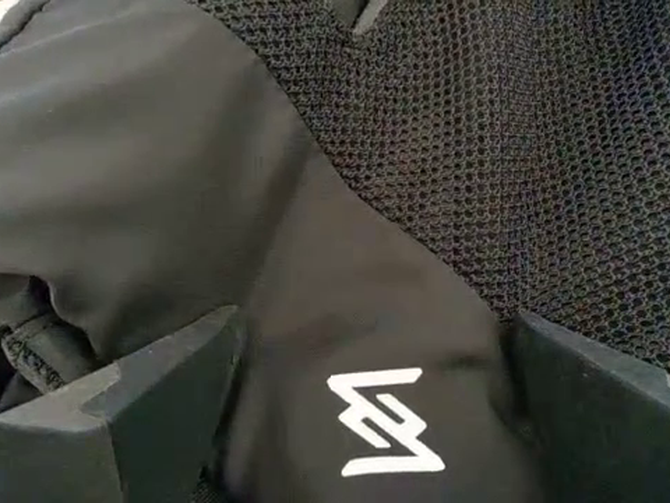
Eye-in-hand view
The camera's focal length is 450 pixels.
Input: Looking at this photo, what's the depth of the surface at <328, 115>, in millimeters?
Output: 121 millimeters
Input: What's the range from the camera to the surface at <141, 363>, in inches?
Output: 2.9 inches
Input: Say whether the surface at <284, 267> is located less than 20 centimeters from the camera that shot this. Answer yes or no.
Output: Yes
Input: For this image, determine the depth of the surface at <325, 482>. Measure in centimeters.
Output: 9.6 centimeters
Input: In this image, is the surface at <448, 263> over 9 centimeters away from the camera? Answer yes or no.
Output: Yes
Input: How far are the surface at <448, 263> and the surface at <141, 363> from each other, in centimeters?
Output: 7.2 centimeters
